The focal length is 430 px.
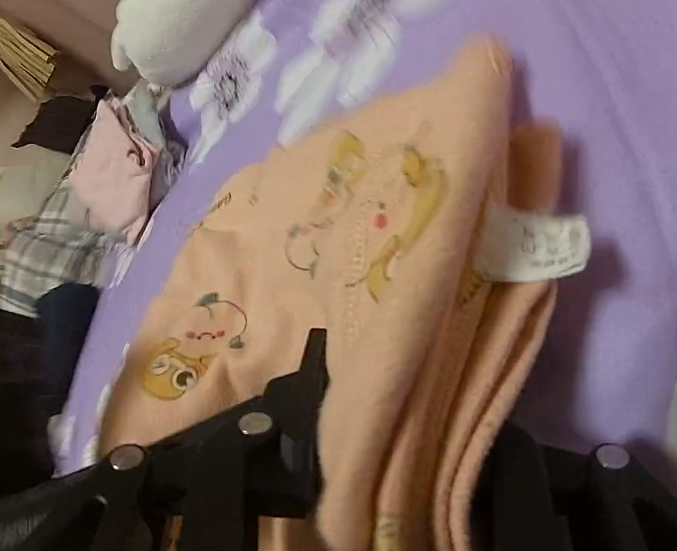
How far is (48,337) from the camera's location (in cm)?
75.1

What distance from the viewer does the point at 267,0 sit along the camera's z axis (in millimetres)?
448

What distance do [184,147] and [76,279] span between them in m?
0.55

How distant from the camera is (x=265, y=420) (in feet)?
0.27

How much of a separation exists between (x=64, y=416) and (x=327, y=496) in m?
0.85

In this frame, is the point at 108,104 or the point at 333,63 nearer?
the point at 333,63

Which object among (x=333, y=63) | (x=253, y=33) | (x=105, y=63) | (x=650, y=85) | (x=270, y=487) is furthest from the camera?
(x=105, y=63)

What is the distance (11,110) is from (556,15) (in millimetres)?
2031

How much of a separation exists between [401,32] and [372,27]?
0.05 metres

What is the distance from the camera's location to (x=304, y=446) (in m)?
0.08

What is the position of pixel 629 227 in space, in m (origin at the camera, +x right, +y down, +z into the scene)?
(0.076, -0.011, 0.093)

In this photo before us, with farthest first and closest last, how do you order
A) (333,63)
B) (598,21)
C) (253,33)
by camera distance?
(253,33)
(333,63)
(598,21)

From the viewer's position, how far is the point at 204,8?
0.46 metres

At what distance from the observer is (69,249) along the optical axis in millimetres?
1006

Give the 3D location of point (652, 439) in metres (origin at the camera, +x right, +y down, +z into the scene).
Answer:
(0.067, 0.038, 0.070)

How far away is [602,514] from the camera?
2.09 inches

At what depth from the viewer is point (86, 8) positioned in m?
1.18

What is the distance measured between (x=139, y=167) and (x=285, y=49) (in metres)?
0.33

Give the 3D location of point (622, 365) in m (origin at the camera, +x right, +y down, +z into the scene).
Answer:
(0.066, 0.023, 0.083)

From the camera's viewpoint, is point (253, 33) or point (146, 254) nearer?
point (253, 33)

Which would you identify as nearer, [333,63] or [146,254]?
[333,63]

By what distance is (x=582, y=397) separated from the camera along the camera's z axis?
0.09 m
